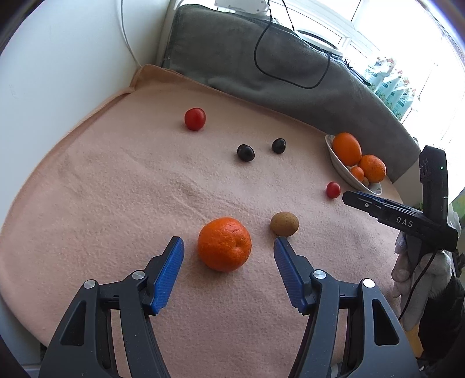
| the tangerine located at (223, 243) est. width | 3.8 centimeters |
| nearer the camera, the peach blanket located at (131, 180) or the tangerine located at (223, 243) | the tangerine |
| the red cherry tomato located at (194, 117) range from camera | 22.6 centimeters |
